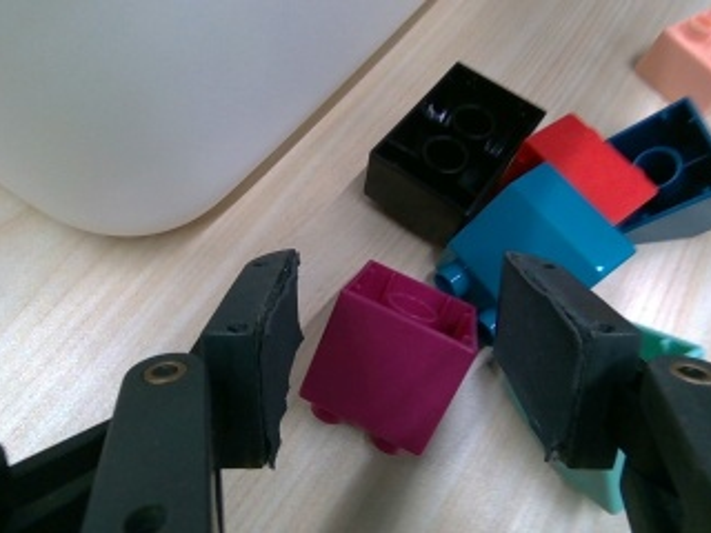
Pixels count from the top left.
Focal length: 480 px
With fingers that open to 1.5 cm, is the magenta brick located at (x=392, y=356) narrow enough for the gripper to close around it?

no

Direction in the image for moving the black brick located at (x=454, y=143) to the magenta brick located at (x=392, y=356)? Answer up or down.

down

